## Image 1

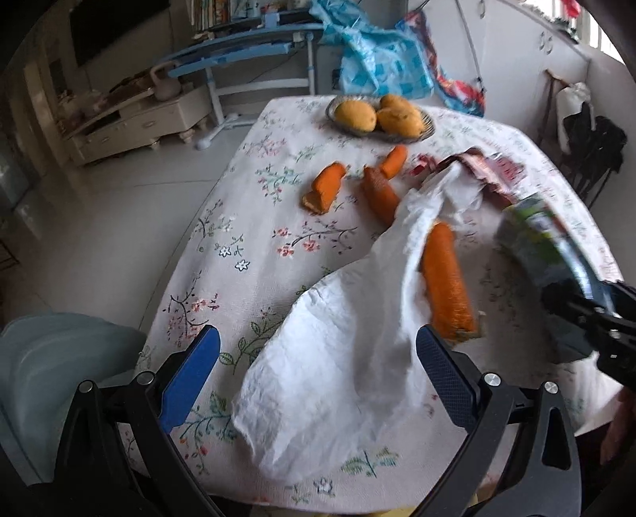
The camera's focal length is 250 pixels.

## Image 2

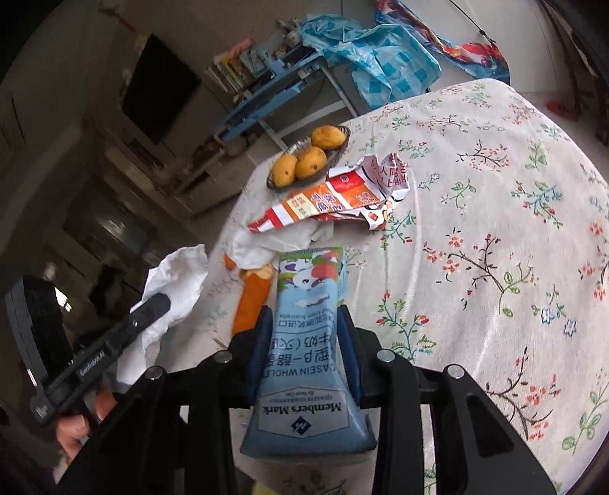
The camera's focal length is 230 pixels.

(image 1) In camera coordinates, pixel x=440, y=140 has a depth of twenty-seven centimetres.
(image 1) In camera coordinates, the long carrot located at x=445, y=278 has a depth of thirteen centimetres.
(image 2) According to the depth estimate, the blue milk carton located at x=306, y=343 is nine centimetres from the camera.
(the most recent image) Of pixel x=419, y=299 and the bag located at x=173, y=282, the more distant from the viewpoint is the bag located at x=173, y=282.
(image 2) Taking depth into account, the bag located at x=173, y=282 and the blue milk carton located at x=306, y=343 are thirteen centimetres apart.
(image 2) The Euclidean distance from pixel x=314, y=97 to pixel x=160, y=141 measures one hundred ninety-two centimetres.
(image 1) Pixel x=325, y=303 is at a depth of thirteen centimetres.
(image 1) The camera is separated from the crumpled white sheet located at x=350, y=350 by twelve centimetres.
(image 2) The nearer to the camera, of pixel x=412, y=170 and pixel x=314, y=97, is pixel x=412, y=170.
